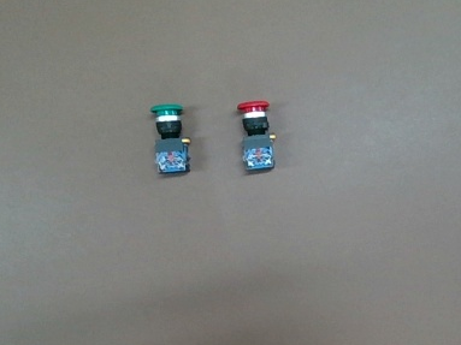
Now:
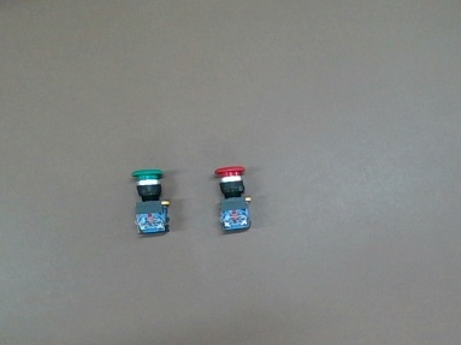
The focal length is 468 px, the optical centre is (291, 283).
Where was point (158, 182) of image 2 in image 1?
[178, 118]
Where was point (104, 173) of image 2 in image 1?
[121, 109]
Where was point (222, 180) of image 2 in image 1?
[245, 116]
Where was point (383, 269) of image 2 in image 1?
[413, 213]
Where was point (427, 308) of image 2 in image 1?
[458, 254]
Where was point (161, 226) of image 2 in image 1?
[182, 165]
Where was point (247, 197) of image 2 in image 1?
[271, 135]
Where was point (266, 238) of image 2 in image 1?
[291, 179]
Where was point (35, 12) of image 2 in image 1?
out of view
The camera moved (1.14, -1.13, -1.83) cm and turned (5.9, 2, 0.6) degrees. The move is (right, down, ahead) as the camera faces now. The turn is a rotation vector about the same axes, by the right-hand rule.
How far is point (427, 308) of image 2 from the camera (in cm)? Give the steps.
In image 1: (458, 254)
Lens distortion: small
Corrected for the turn = (458, 254) rotated by (-5.9, -2, -0.6) degrees = (440, 301)
Parallax in x = 440 - 427 = 13 px
Pixels from centre = 440 - 291 = 149 px
Depth = (focal length * move right - pixels from centre * move ahead) / parallax = (468 * 1.14 - 149 * (-1.83)) / 13 = (533.52 - (-272.67)) / 13 = 806.19 / 13 = 62.0 cm
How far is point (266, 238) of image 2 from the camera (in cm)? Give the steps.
In image 1: (291, 179)
Lens distortion: small
Corrected for the turn = (291, 179) rotated by (-5.9, -2, -0.6) degrees = (274, 229)
Parallax in y = 229 - 238 = -9 px, too small to triangulate
Estimated depth ~ 61.0 cm
